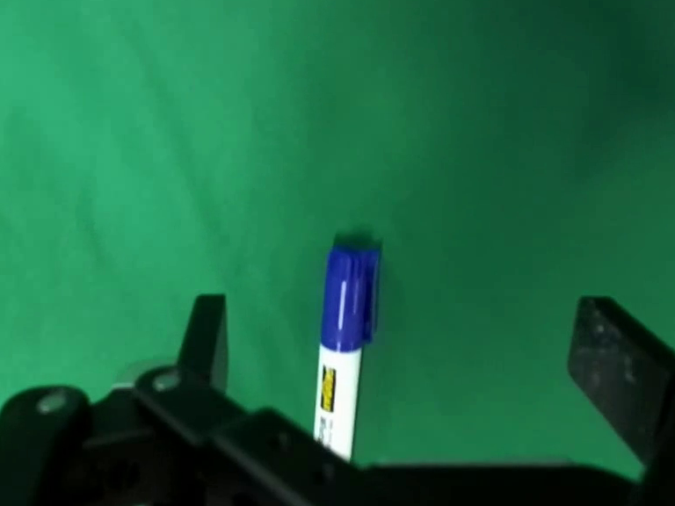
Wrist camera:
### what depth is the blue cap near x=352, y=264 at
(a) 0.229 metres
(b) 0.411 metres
(a)

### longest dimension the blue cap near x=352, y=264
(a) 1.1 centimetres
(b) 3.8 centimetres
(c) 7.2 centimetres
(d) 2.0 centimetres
(b)

